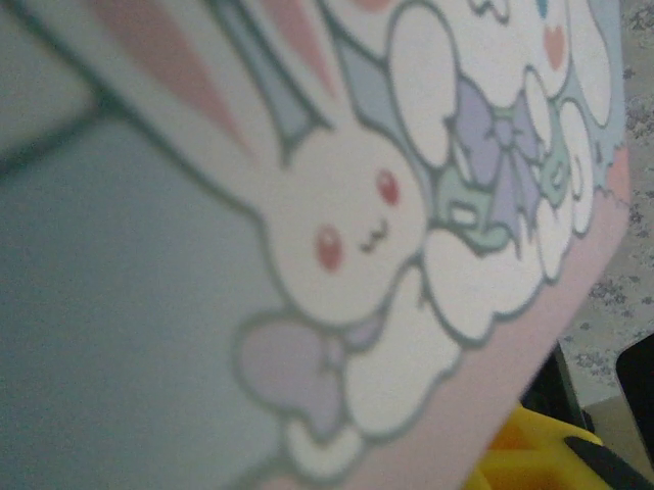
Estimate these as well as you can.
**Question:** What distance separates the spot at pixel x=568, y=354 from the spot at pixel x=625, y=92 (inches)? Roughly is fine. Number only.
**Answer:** 15

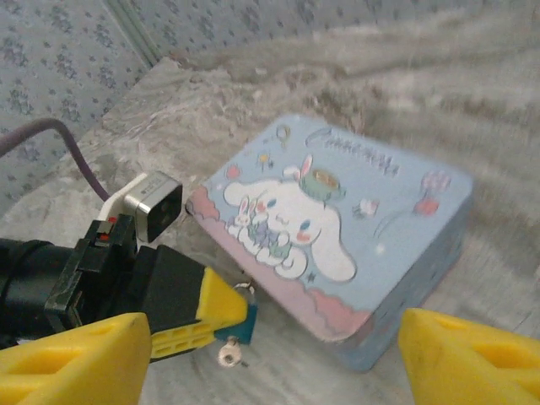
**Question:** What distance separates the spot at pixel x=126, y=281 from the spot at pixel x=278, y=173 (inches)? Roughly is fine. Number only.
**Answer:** 5

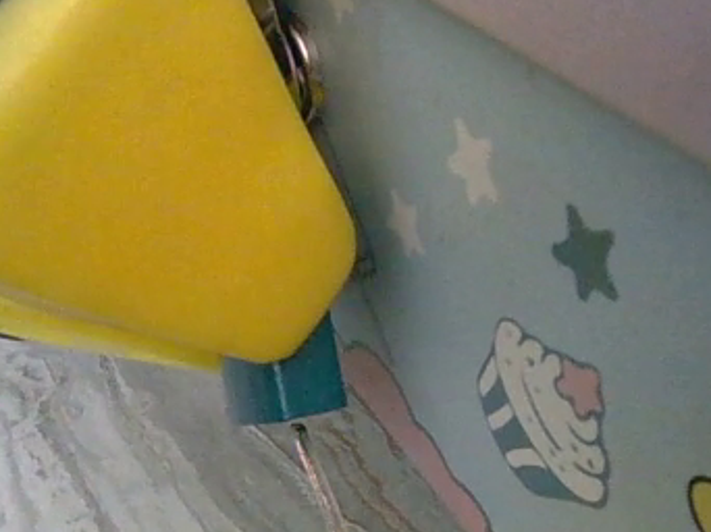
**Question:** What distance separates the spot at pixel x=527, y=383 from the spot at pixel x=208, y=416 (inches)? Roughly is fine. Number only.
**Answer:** 4

